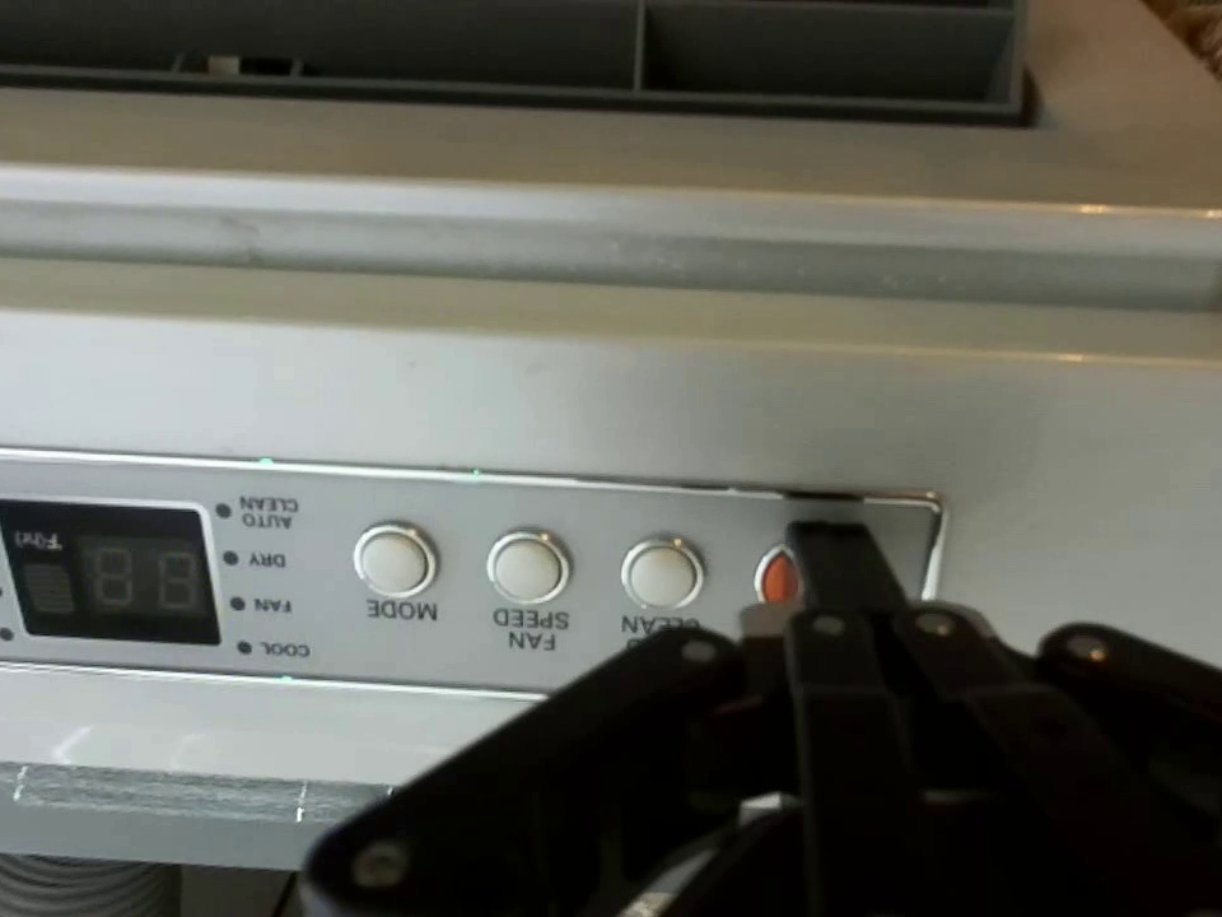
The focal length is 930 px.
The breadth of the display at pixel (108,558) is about 3.9 cm.
